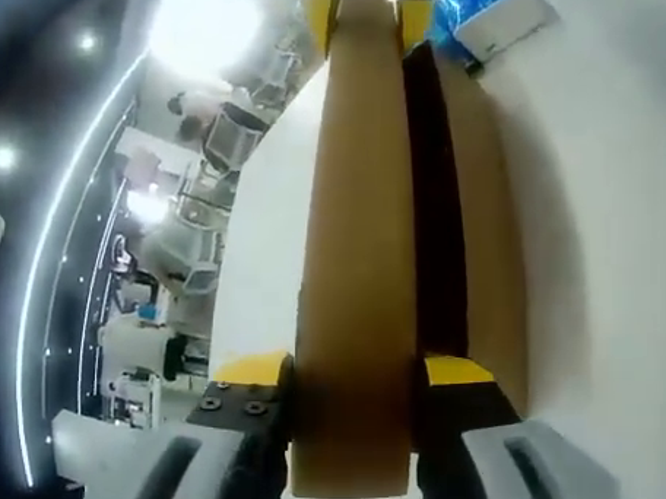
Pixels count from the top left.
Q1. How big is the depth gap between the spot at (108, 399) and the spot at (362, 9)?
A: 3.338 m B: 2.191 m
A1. A

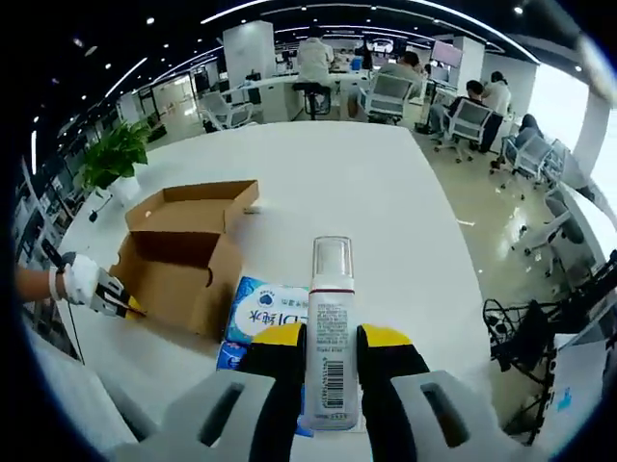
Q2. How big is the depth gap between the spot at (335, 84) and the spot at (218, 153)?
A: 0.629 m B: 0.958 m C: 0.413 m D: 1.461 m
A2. D

